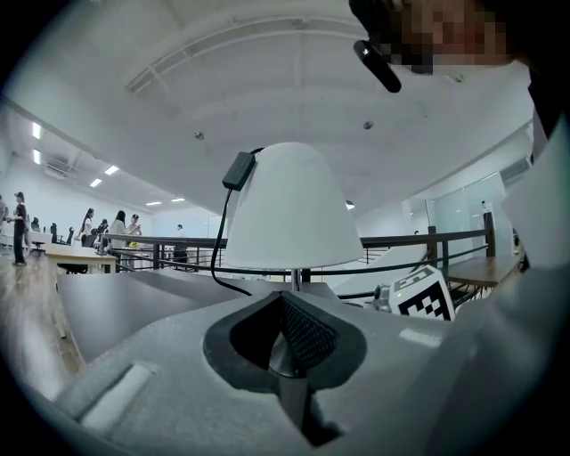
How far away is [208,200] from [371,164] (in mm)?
5297

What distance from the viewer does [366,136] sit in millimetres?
2670

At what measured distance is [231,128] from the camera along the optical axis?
8.293 ft

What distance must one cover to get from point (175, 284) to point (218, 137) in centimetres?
345.5

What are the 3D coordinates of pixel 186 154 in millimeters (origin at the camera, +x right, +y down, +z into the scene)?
(-2382, -1779, 2618)

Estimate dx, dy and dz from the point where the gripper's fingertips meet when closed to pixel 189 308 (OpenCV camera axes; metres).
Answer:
(-0.319, 0.214, 0.236)

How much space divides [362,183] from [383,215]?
1.378 m

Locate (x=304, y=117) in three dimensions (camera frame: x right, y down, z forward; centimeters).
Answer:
(41.6, -231.4, 233.9)

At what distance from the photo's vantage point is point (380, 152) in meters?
3.099

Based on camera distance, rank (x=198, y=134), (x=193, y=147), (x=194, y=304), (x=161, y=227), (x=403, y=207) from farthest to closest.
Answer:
(x=161, y=227) → (x=403, y=207) → (x=193, y=147) → (x=198, y=134) → (x=194, y=304)

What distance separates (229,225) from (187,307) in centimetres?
587.3

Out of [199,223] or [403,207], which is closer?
[403,207]

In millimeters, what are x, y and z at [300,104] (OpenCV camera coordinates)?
(312, -2350, 2033)

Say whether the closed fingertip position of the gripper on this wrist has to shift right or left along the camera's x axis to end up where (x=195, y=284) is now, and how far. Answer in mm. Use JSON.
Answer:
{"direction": "left", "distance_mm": 475}

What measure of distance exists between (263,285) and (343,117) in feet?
11.020

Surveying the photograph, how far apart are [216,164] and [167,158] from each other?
167.4 cm

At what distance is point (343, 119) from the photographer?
7.582 feet

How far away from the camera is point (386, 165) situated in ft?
11.365

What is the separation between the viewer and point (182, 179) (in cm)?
272.3

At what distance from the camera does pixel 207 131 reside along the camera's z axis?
2.460 metres

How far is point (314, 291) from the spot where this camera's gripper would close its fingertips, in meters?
0.563

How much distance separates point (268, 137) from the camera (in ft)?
9.558

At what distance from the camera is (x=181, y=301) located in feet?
1.258

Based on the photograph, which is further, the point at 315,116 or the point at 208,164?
the point at 208,164

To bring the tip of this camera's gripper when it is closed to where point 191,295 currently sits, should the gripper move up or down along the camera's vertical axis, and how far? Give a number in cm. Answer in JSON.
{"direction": "down", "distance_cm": 22.9}

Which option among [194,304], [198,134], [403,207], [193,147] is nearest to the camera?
[194,304]

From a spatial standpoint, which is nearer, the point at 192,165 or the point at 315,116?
the point at 315,116
